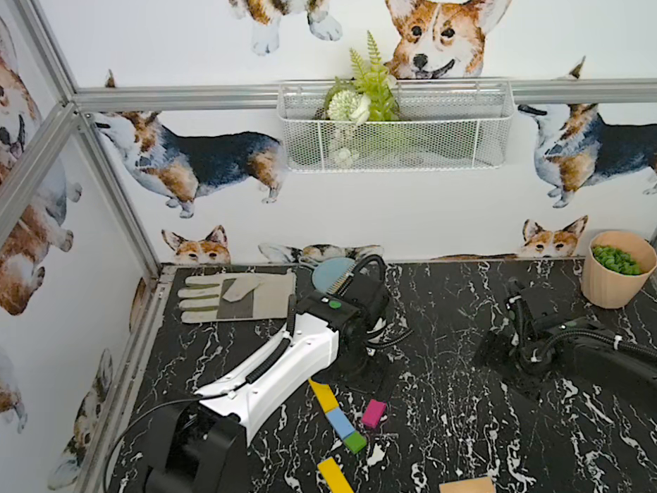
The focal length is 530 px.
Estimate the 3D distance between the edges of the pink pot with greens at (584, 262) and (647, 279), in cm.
12.5
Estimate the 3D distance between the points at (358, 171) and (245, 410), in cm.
55.8
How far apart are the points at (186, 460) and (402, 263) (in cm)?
79.6
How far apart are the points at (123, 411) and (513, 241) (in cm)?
92.1
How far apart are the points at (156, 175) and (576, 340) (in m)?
0.888
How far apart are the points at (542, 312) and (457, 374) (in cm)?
31.2
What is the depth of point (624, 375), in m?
0.594
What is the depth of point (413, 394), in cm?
101.9
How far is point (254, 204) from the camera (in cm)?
114.8
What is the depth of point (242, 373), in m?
0.544
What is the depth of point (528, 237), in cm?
123.8
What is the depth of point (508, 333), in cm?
111.3
